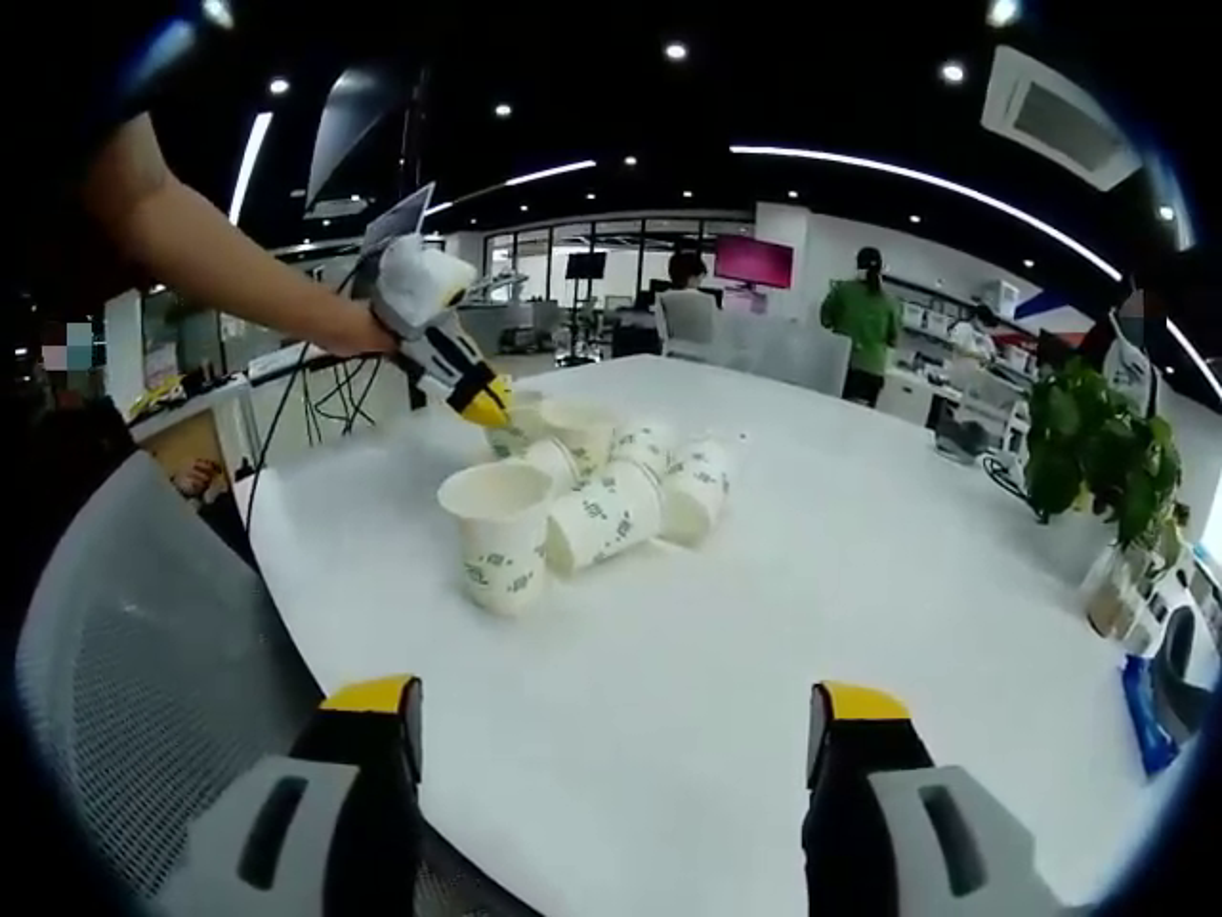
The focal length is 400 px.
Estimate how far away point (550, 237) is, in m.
4.844
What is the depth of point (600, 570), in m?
0.311
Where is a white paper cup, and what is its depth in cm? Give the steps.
Position in the image: (613, 514)
Opposite edges: (586, 486), (618, 554)
Size in the image = √((618 - 586)² + (554 - 486)²) = 75 px
True size ≈ 5.6 cm
Depth = focal length · true size / size in the image = 400 · 5.6 / 75 = 29.9 cm
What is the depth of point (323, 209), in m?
3.181
